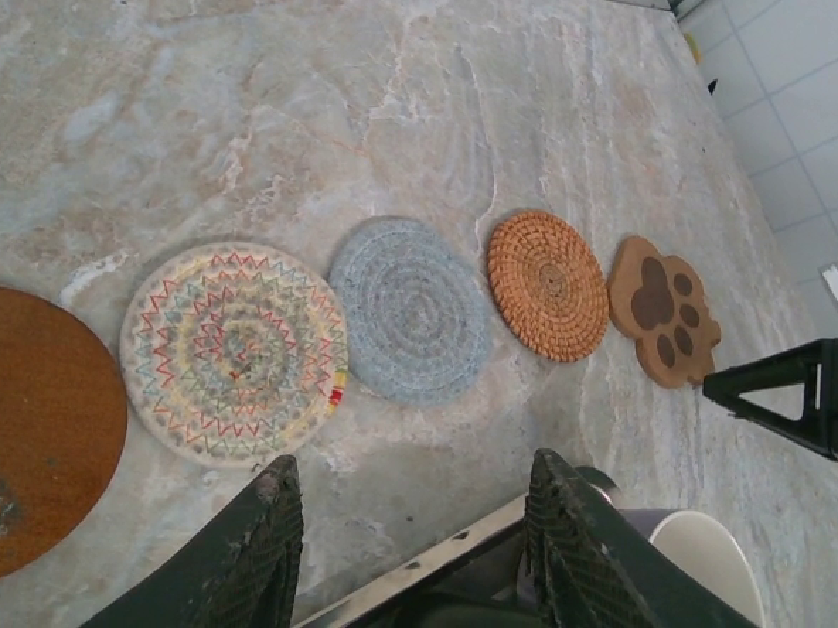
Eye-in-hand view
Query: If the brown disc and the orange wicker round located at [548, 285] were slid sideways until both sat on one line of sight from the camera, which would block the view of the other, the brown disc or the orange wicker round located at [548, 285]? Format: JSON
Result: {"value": "the brown disc"}
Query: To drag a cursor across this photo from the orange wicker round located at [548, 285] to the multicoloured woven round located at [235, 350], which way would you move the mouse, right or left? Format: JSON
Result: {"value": "left"}
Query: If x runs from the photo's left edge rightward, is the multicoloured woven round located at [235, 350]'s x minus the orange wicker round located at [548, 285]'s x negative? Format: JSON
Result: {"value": "yes"}
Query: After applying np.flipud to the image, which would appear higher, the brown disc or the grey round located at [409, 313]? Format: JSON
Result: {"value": "the brown disc"}
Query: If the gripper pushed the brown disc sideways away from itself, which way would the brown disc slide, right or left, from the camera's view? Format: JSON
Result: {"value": "left"}
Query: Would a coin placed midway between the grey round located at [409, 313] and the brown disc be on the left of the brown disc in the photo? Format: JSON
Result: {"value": "no"}
